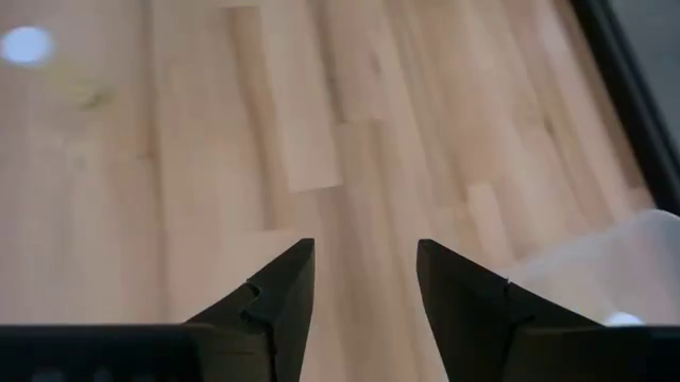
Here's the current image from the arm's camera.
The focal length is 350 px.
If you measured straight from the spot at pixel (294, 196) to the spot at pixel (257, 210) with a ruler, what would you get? That's roughly 29 millimeters.
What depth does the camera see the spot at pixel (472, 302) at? Roughly 73 millimeters from the viewpoint.
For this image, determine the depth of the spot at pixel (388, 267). The depth is 255 millimeters.
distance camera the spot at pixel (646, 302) Looks like 264 millimeters.
